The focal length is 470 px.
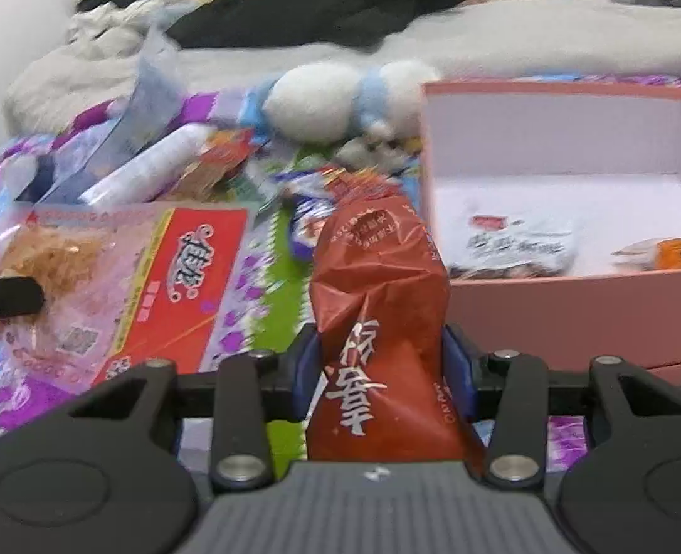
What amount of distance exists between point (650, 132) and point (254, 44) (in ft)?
2.295

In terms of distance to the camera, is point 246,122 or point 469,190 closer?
point 469,190

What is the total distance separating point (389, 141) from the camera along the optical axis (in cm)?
53.8

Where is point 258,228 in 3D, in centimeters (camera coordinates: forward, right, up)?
(49.4, -8.9, 5.1)

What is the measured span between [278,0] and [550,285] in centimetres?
80.8

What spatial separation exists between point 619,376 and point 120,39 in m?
1.177

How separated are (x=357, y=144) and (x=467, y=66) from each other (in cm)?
26.0

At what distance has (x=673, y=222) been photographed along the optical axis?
405 millimetres

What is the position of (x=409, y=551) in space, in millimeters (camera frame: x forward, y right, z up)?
(46, 7, -31)

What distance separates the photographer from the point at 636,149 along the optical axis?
45.2 centimetres

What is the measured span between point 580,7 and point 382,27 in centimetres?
47.3

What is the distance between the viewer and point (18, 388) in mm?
339

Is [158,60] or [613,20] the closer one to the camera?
[158,60]

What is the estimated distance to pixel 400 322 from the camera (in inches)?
5.12

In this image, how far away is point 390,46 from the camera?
0.756m

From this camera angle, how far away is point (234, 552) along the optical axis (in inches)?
1.79

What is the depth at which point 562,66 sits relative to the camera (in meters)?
0.629

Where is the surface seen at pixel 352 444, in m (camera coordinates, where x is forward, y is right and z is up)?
(0.107, 0.002, -0.040)

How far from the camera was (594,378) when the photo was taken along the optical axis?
0.264 feet

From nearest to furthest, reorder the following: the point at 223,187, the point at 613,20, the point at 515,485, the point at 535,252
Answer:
1. the point at 515,485
2. the point at 535,252
3. the point at 223,187
4. the point at 613,20

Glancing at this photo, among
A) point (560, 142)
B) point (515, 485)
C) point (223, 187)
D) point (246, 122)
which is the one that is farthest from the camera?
point (246, 122)

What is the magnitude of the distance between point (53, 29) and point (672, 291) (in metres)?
2.050

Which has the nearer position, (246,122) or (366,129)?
(366,129)
